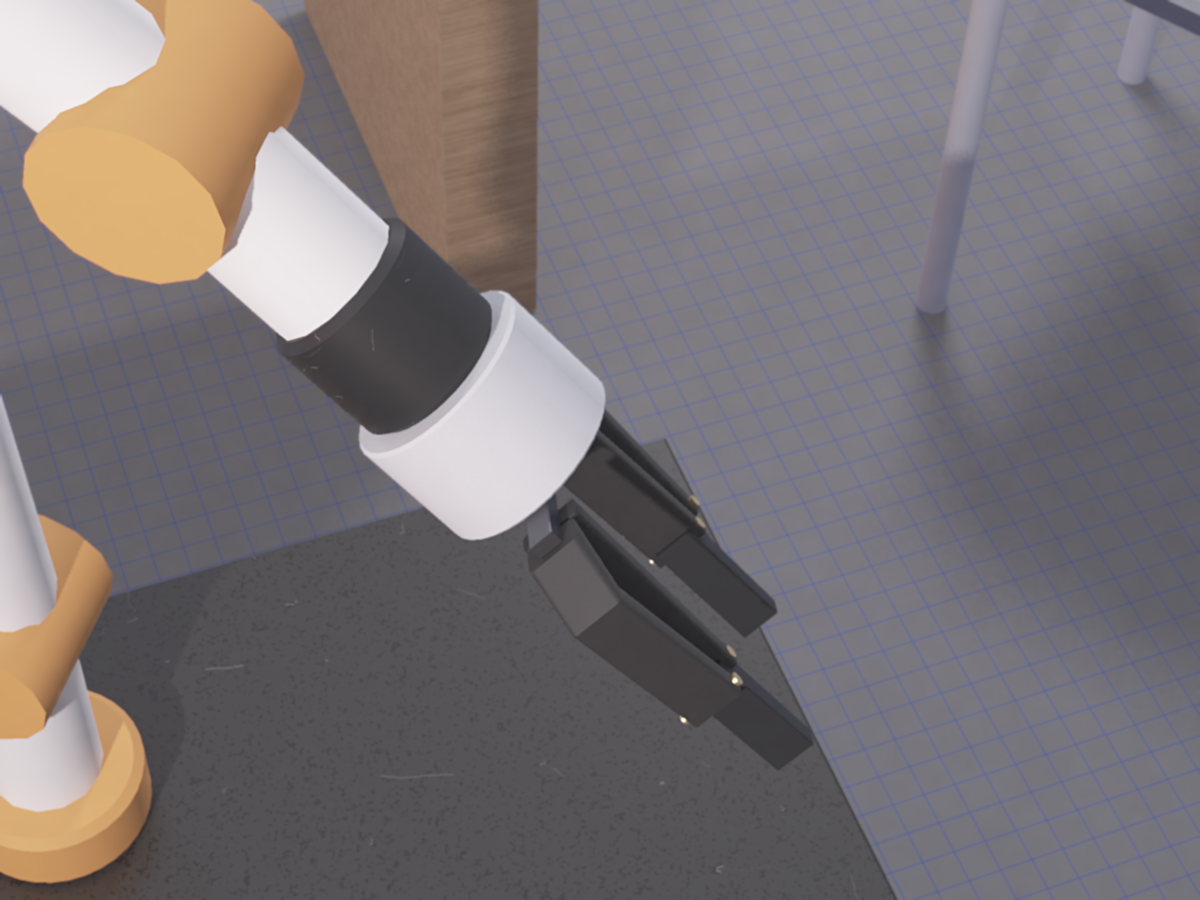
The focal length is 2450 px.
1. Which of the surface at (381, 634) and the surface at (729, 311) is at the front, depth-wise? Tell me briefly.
The surface at (381, 634), I think.
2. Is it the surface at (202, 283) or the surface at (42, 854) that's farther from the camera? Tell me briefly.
I'd go with the surface at (202, 283).
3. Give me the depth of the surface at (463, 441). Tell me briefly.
75.3 cm, roughly.
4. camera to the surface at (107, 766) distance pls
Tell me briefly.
Estimated at 105.0 cm.
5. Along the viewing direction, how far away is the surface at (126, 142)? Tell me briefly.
About 68.6 cm from the camera.
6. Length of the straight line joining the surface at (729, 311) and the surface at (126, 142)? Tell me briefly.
Around 155.2 cm.
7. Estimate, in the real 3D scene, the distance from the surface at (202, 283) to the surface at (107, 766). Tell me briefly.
approx 121.6 cm
